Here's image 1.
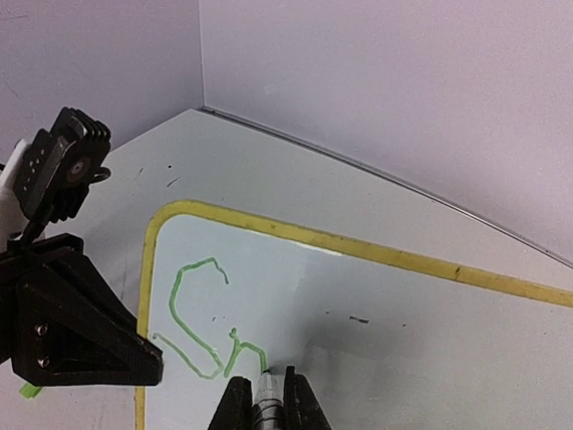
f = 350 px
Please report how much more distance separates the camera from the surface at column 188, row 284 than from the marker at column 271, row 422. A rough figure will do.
The extra depth of the surface at column 188, row 284 over the marker at column 271, row 422 is 8 centimetres.
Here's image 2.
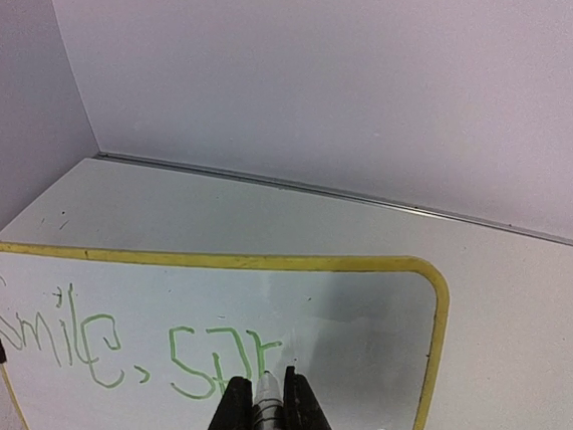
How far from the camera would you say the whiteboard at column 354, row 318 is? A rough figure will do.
The camera sees the whiteboard at column 354, row 318 at a depth of 15 centimetres.
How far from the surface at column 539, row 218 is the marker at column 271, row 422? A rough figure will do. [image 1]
The distance from the marker at column 271, row 422 to the surface at column 539, row 218 is 52 centimetres.
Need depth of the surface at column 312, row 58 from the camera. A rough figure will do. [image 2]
Along the camera's viewing axis, the surface at column 312, row 58 is 42 centimetres out.
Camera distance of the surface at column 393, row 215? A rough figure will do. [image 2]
From where the picture was taken, the surface at column 393, row 215 is about 46 centimetres away.
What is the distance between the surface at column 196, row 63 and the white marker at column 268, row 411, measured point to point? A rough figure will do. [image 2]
A string stretched from the surface at column 196, row 63 to the white marker at column 268, row 411 would measure 52 centimetres.
